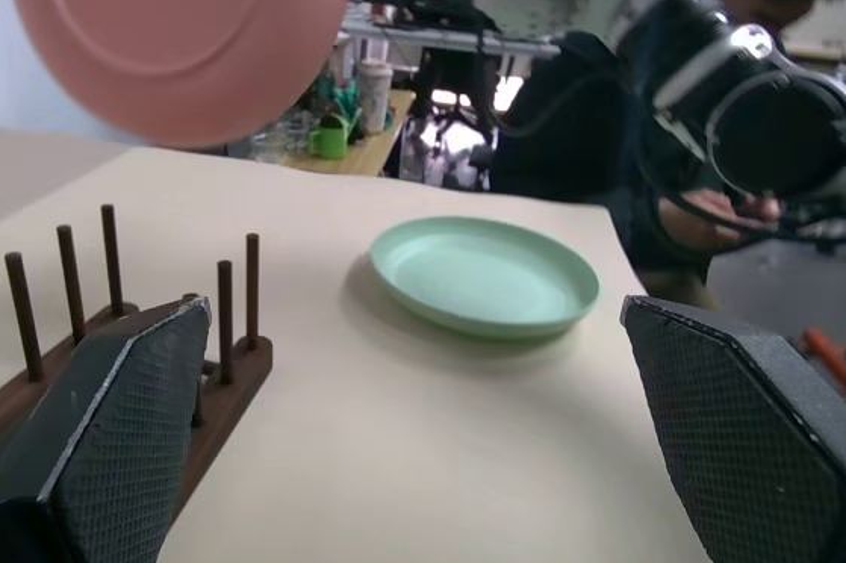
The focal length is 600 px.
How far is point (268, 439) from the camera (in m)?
0.338
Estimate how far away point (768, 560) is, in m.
0.067
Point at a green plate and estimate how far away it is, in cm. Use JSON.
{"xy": [491, 279], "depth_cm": 52.1}
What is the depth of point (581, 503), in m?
0.310
